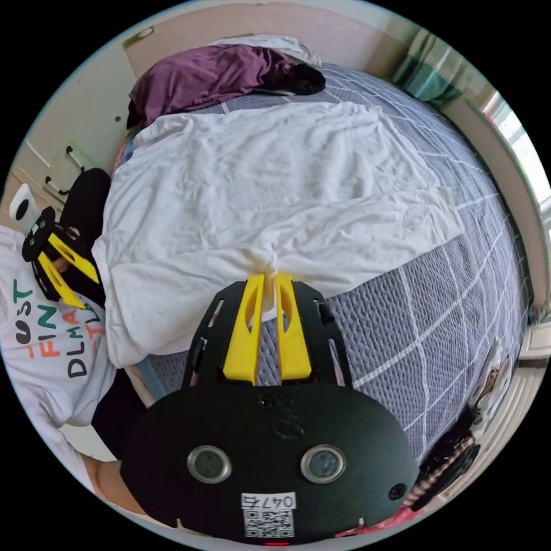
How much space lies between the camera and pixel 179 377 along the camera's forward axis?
0.18 meters

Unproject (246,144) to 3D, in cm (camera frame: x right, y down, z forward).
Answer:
(-5.6, -24.6, 22.8)

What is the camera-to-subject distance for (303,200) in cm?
22.1

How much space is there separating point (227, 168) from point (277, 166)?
0.08 metres

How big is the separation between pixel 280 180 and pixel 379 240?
0.597ft

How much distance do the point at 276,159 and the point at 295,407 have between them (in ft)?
1.01

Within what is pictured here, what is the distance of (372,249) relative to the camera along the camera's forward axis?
0.710ft

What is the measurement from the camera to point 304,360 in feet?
0.21

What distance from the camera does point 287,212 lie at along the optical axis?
0.22 metres

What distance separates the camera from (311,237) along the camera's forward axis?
0.21 metres

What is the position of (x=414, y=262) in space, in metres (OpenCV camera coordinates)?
(0.236, -0.031, 0.217)

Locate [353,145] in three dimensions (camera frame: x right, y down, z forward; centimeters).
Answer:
(16.0, -28.0, 24.3)

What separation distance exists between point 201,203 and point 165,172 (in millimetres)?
120

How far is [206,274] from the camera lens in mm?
197

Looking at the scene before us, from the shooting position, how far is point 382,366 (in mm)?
197

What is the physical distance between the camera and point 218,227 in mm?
209

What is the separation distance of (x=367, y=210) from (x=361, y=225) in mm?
35

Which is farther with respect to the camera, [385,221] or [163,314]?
[385,221]

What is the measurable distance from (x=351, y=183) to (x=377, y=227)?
0.284 feet
